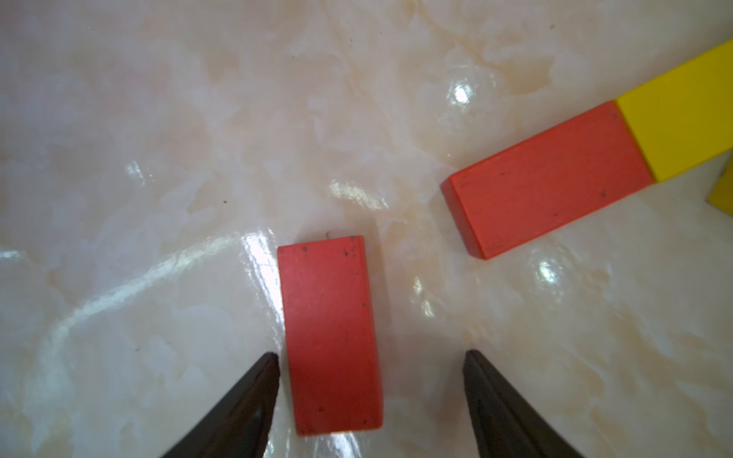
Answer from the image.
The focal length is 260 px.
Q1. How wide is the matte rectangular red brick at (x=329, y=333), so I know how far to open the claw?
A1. Around 3.1 centimetres

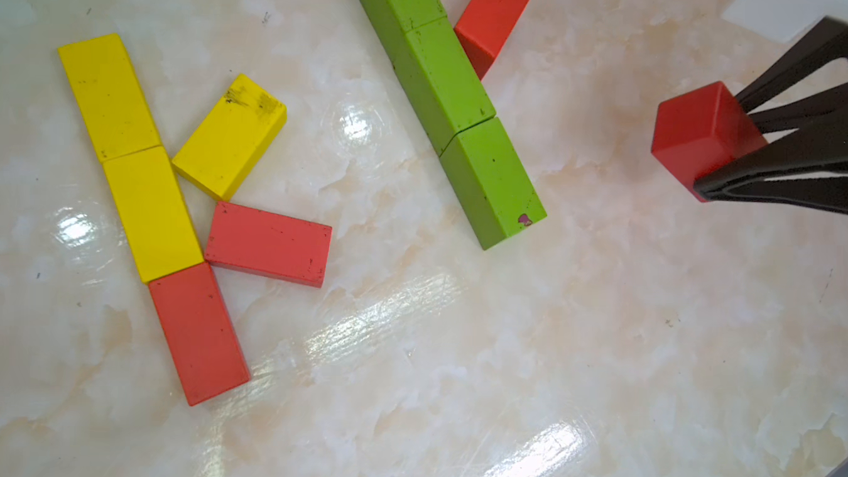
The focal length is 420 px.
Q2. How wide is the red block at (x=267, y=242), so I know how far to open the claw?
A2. Around 3.1 centimetres

